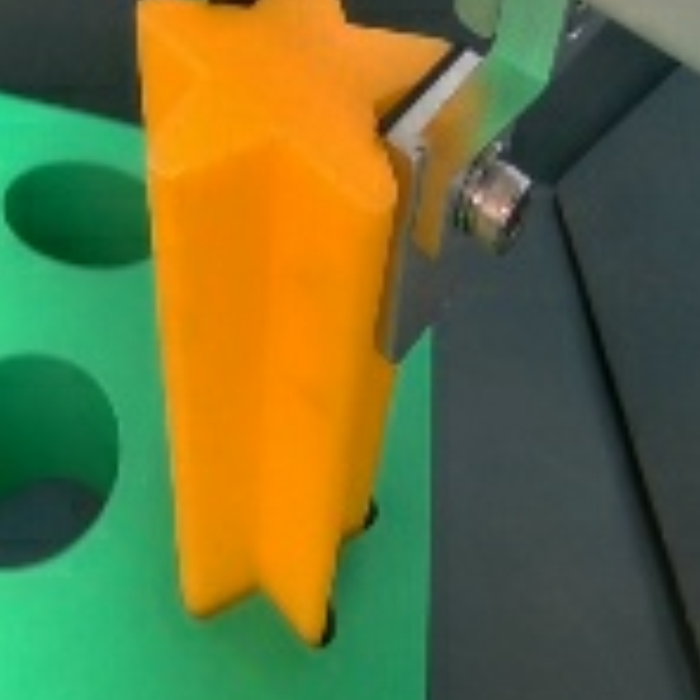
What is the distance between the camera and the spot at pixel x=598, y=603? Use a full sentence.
From the viewpoint of this photo, the spot at pixel x=598, y=603 is 0.261 meters away.
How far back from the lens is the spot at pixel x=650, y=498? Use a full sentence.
The camera is separated from the spot at pixel x=650, y=498 by 0.280 meters.
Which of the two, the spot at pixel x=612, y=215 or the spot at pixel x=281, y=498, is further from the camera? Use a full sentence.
From the camera's viewpoint, the farther of the spot at pixel x=612, y=215 and the spot at pixel x=281, y=498 is the spot at pixel x=612, y=215.
